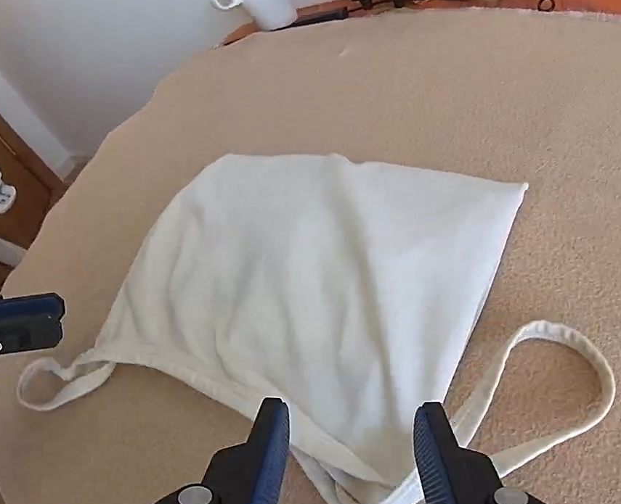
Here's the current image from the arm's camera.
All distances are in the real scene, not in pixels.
From the point at (425,59) to the point at (96,241) it is 315 millimetres.
When the point at (425,59) and the point at (602,141) are compared by distance to the camera, the closer is the point at (602,141).
In this image, the depth of the point at (96,241) is roughly 367 millimetres.
